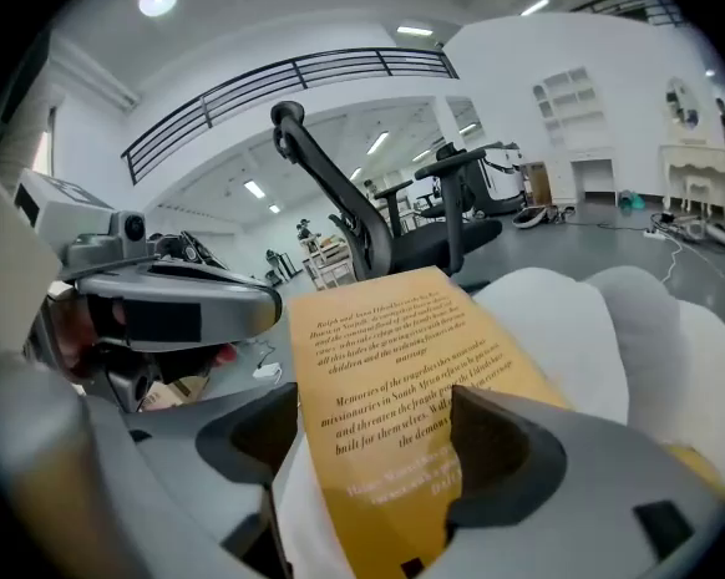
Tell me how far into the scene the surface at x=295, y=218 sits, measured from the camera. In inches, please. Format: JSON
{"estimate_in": 259.3}
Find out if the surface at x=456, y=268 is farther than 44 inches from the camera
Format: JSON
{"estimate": false}
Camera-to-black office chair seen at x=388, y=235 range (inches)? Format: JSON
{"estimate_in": 22.0}
